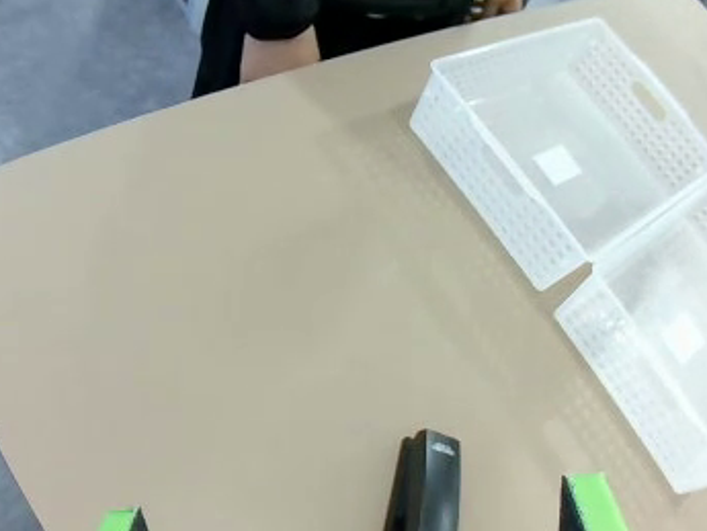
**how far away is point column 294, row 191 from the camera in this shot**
Roughly 581 millimetres from the viewpoint.

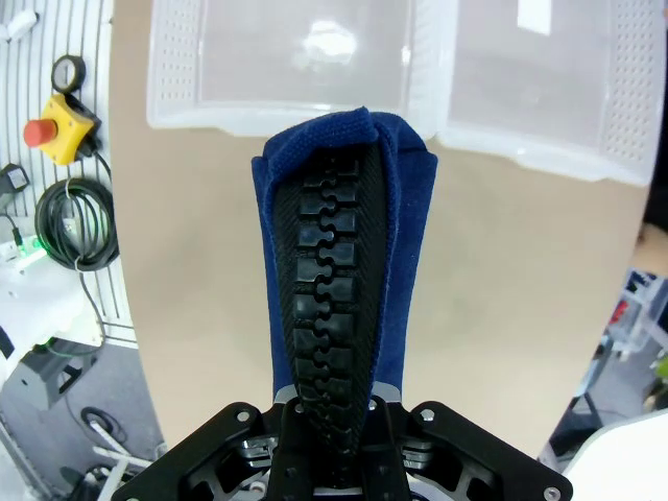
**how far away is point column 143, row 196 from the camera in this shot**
Roughly 350 millimetres from the viewpoint.

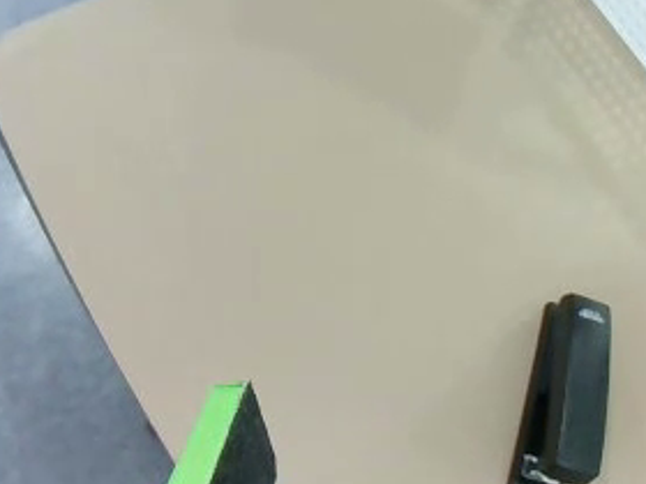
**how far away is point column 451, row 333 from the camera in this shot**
Roughly 487 millimetres from the viewpoint.

